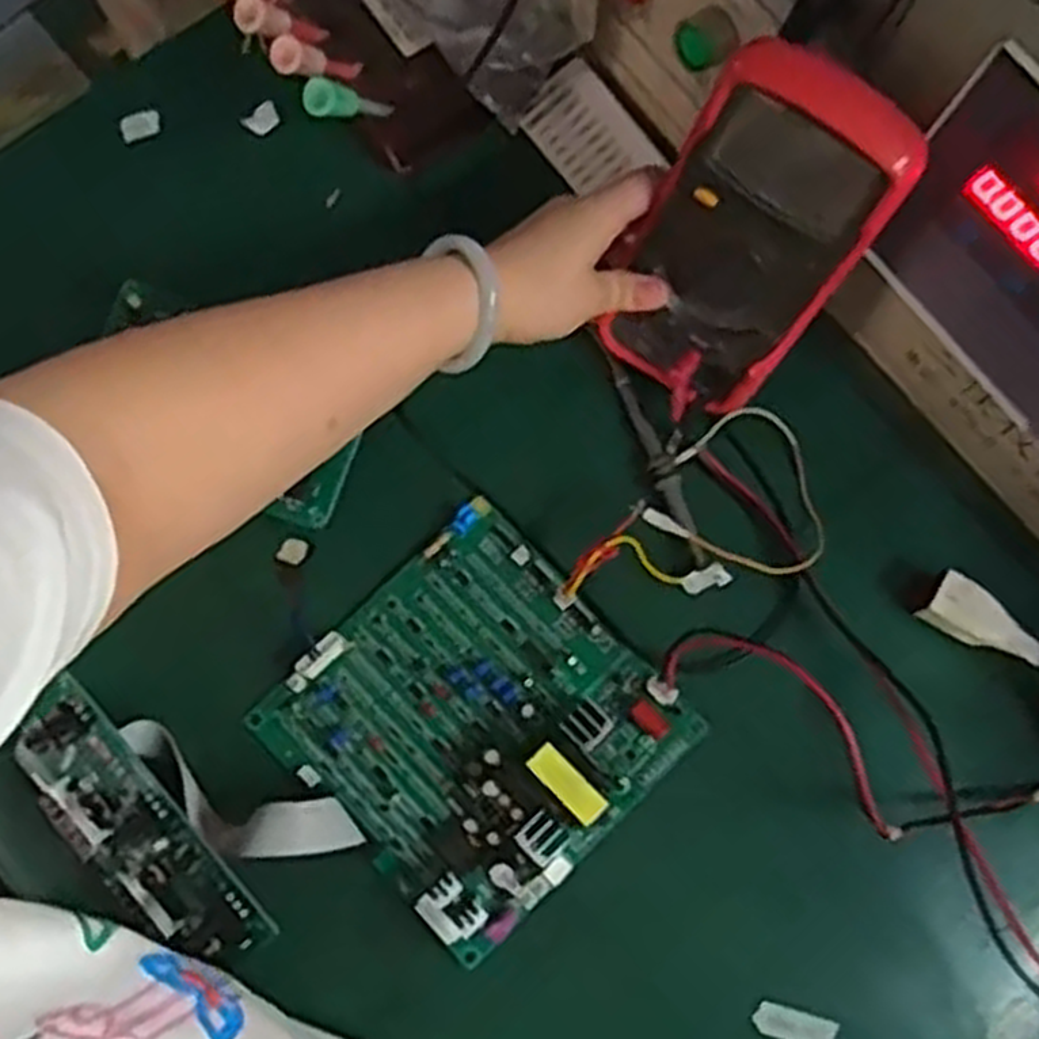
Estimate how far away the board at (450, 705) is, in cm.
57.2
